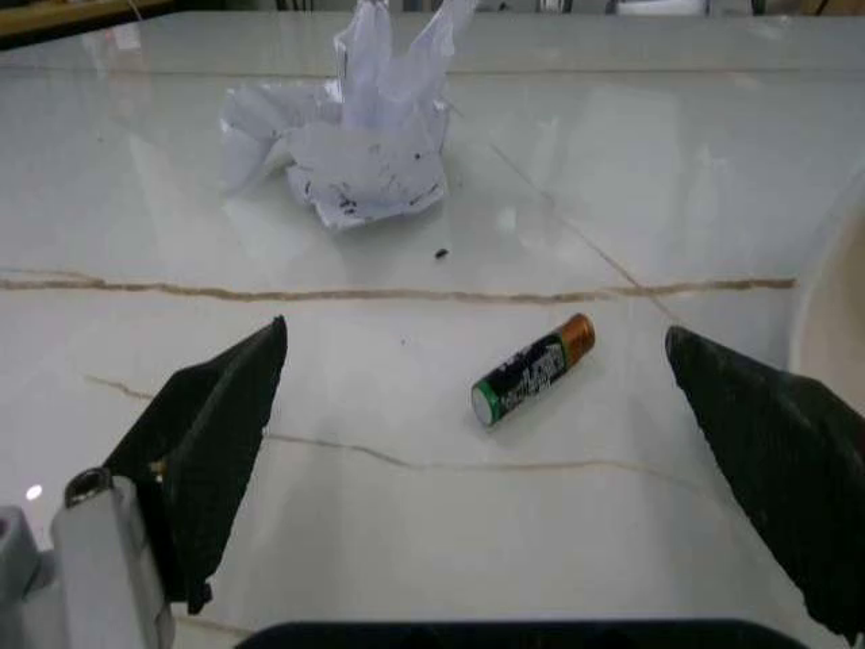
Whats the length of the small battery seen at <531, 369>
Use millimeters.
46 millimeters.
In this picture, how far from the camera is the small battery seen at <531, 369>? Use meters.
0.132 meters.
